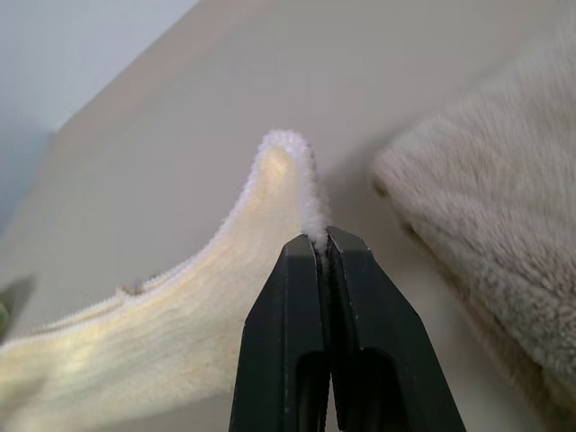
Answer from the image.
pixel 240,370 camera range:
6 cm.
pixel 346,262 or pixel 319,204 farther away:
Pixel 319,204.
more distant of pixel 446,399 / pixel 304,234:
Pixel 304,234.
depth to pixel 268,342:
6 cm.
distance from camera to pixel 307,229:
9 cm.
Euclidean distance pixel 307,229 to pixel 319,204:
1 cm.
